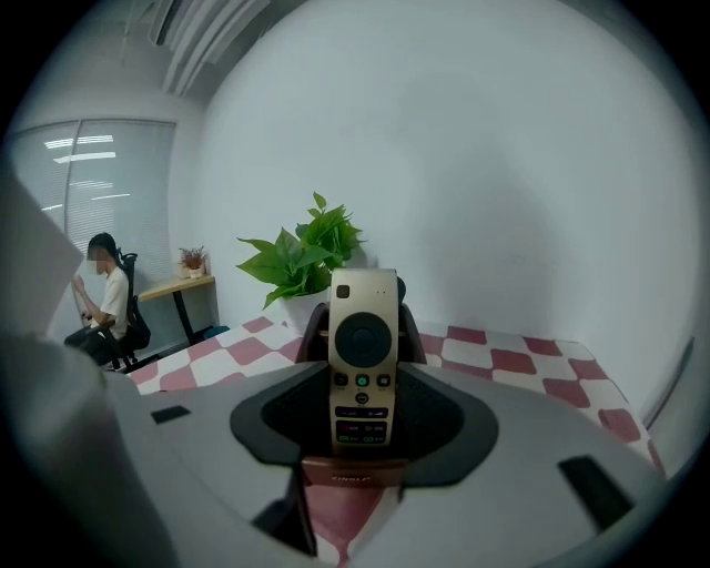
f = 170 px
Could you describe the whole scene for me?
A gold-toned remote control stands upright at the gripper, above a table with a red and white checkered cloth. A leafy green potted plant sits behind it against a pale wall. Off to the left, a person in a light short-sleeved top sits in a chair near a window with blinds and a small desk.
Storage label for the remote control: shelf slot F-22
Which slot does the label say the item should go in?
Shelf slot F-22
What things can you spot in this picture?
Remote control, potted plants, checkered tablecloth, desk, chair, person
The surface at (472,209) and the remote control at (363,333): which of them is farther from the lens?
The surface at (472,209)
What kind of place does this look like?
An indoor room resembling an office
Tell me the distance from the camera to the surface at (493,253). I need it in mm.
About 284 mm
